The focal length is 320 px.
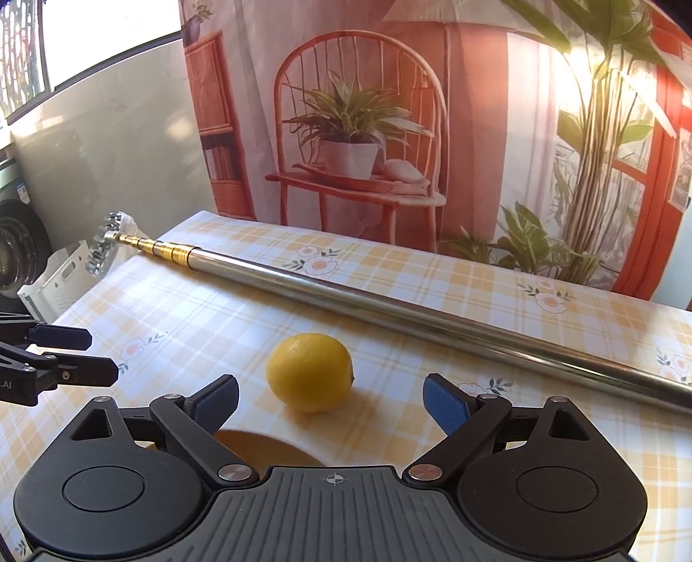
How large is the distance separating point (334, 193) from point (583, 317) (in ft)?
1.985

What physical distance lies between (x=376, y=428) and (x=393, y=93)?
57.8cm

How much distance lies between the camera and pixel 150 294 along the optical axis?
0.369 m

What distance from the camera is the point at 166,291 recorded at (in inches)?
14.50

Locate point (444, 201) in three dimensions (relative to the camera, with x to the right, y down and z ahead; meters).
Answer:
(0.230, -0.205, 0.608)

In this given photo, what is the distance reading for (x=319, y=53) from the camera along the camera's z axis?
522 millimetres

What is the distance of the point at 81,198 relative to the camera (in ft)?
3.294

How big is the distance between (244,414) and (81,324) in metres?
0.292

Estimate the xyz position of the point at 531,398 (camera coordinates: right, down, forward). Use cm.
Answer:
(15.5, 7.5, 20.8)

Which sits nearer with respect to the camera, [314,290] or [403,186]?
[314,290]

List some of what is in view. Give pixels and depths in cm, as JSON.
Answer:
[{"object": "table", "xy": [389, 277], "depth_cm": 35.1}]

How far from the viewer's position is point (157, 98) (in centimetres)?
88.8

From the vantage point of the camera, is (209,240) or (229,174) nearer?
(209,240)

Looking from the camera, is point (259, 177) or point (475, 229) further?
point (259, 177)

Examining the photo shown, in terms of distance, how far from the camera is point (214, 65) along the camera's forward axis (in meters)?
0.648

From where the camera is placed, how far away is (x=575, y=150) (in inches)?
15.22

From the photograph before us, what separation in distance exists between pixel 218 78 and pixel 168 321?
71.8 centimetres

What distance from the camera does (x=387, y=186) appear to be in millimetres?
653
